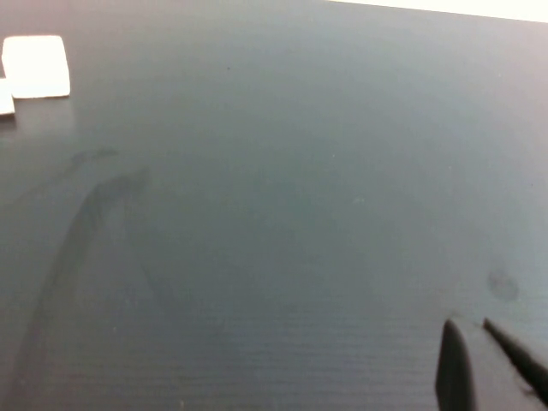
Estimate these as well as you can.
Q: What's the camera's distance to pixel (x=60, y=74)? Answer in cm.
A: ~29.8 cm
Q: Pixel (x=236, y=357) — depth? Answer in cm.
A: ~18.7 cm
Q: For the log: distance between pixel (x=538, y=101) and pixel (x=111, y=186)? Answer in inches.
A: ~11.6 in
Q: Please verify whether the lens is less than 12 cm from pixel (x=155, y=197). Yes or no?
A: no
